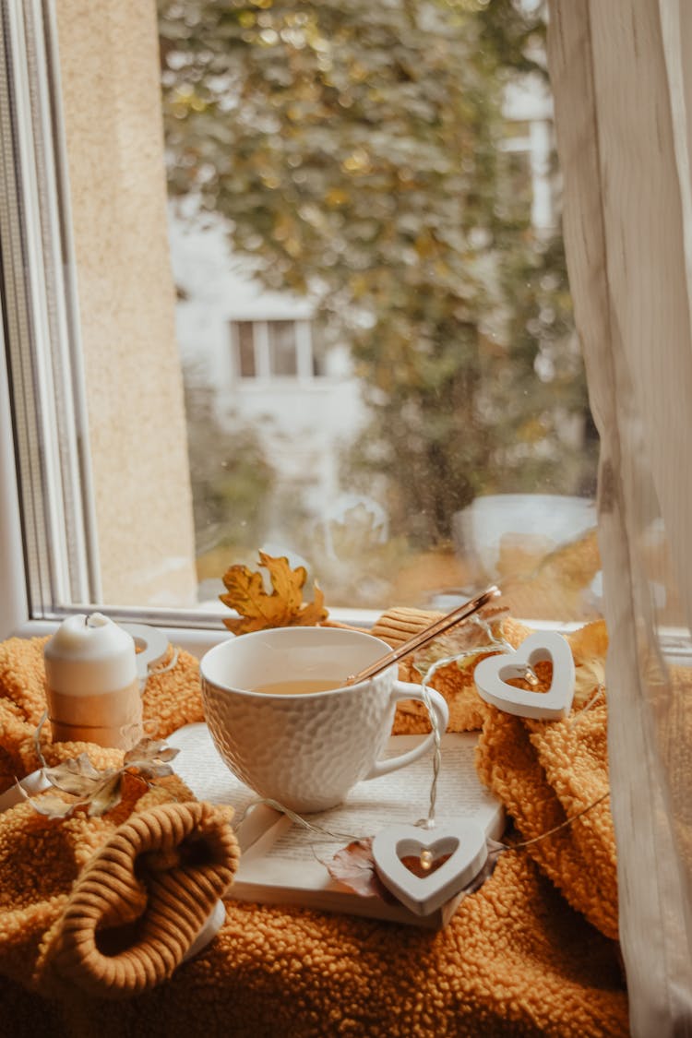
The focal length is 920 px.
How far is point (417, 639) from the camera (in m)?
0.658
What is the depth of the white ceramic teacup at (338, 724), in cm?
61.1
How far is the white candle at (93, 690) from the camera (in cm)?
70.7
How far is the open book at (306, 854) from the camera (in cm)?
65.1
